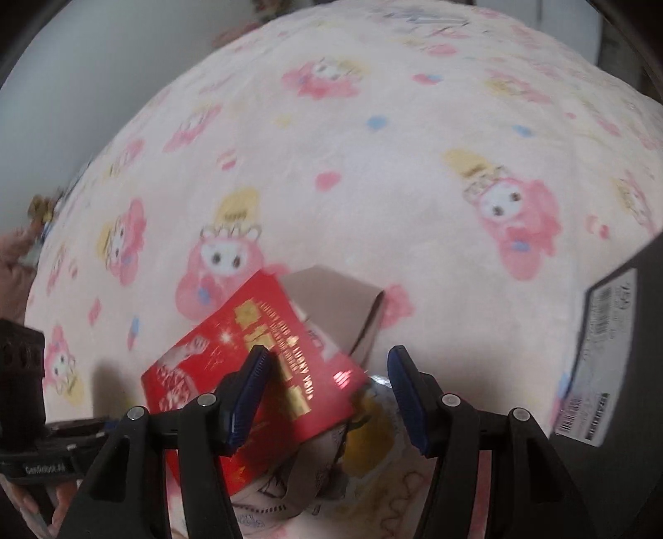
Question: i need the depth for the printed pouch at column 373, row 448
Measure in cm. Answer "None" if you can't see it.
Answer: I'd estimate 10.9 cm.

